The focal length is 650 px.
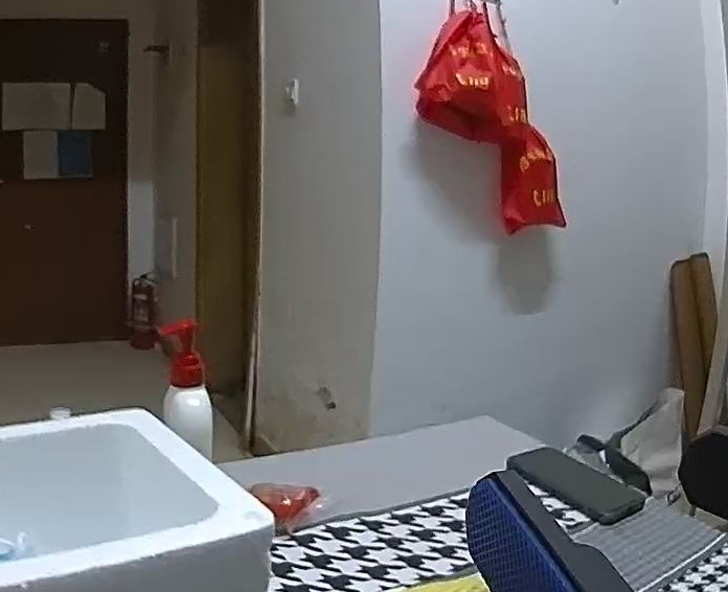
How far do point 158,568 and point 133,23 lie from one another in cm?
402.3

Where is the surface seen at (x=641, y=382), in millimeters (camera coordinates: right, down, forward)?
(1086, 321, 2307)

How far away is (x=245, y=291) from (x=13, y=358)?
5.286 ft

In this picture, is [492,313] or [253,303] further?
[253,303]

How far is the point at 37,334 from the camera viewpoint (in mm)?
3629

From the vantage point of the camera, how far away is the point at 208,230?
2.957 metres

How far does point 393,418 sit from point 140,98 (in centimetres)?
289.6

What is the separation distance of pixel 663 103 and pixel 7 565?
245.9 centimetres

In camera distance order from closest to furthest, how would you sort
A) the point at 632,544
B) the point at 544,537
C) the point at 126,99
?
1. the point at 544,537
2. the point at 632,544
3. the point at 126,99

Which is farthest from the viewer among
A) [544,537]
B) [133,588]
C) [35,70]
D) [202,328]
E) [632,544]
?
[35,70]

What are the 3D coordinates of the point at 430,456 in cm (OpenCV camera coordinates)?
(8.4, 18.8, 75.2)

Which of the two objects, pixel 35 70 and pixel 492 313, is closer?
pixel 492 313

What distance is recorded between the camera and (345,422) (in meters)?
1.814

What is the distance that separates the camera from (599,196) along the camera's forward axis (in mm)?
2014

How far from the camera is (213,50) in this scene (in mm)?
2808

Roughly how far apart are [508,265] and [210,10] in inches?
74.44

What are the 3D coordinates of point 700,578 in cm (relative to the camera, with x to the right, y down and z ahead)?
(32.3, 24.7, 49.1)

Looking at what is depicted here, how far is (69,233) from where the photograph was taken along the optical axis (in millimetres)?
3633

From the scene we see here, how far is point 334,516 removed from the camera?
600mm

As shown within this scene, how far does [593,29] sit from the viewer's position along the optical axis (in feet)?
6.272

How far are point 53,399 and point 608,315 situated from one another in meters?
2.442

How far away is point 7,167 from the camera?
3369 mm

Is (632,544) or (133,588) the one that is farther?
(632,544)
